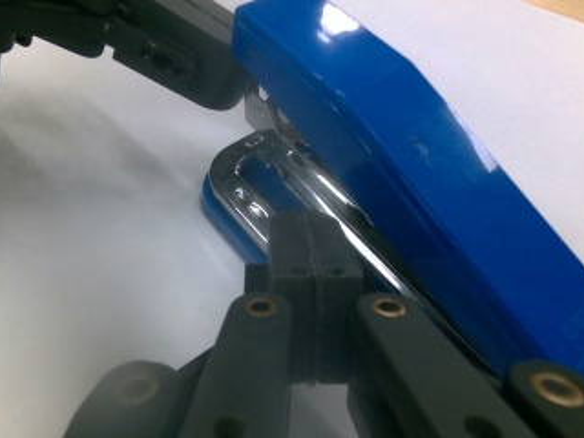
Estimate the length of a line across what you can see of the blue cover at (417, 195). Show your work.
Real size ~ 2.8 cm
Opposite edges: (379, 228), (477, 145)
Size in the image = sqrt((477 - 379)**2 + (228 - 145)**2) = 128 px
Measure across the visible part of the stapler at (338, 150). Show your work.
Real size ~ 7.0 cm
Opposite edges: (244, 258), (412, 66)
Size in the image = sqrt((412 - 244)**2 + (258 - 66)**2) = 255 px
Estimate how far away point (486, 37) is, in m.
0.203
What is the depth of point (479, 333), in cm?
7.5
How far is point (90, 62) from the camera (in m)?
0.198
